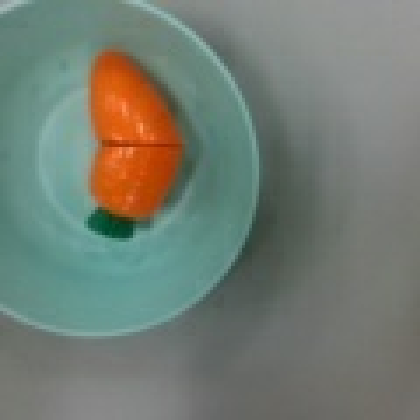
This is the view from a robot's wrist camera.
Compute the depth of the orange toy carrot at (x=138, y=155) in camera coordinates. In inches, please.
8.5 inches.
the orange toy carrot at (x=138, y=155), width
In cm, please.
3.4 centimeters.
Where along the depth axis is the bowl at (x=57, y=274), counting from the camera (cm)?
24.0 centimeters.
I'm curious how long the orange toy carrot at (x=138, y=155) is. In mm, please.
62 millimeters.
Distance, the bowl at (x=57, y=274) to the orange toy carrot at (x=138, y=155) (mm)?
68 millimeters.
